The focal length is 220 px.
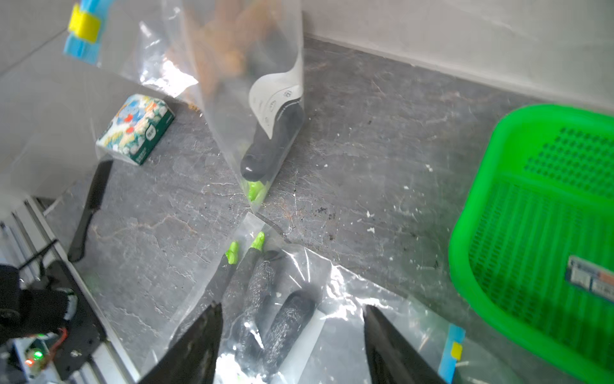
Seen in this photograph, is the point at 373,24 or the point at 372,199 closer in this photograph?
the point at 372,199

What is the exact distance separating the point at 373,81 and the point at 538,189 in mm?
319

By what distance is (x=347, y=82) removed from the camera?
1.538ft

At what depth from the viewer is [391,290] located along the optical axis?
293 mm

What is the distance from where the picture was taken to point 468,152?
14.00 inches

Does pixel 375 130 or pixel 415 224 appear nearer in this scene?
pixel 415 224

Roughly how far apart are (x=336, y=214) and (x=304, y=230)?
0.057 meters

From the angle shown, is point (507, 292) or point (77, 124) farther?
point (77, 124)

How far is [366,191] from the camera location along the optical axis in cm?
35.8

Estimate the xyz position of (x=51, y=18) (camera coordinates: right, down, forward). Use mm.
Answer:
(-477, -318, 420)

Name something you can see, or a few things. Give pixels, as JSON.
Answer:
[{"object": "eggplant", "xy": [272, 142]}]

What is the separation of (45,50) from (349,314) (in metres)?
0.725

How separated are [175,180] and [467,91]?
0.594 meters

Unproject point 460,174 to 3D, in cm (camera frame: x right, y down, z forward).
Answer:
(26.3, -2.6, 34.2)

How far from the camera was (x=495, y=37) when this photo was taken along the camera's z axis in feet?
1.244

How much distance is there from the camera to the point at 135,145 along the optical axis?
456 mm

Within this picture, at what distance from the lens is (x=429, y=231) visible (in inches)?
12.42

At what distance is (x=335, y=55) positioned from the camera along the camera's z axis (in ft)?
1.679
